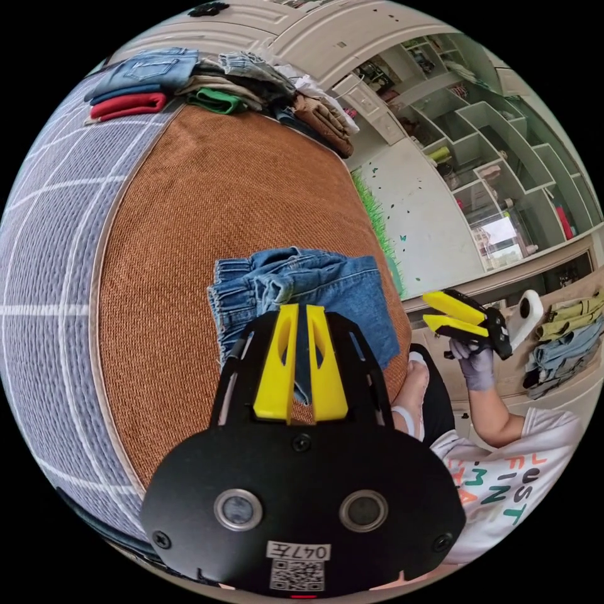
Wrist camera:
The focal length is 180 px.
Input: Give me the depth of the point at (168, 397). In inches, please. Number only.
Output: 6.7
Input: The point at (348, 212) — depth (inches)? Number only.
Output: 23.7
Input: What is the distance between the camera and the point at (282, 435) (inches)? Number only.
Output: 1.9
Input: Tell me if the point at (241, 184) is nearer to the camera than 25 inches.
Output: yes
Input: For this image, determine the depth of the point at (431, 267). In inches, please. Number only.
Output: 59.4
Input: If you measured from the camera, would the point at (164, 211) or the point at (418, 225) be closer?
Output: point at (164, 211)
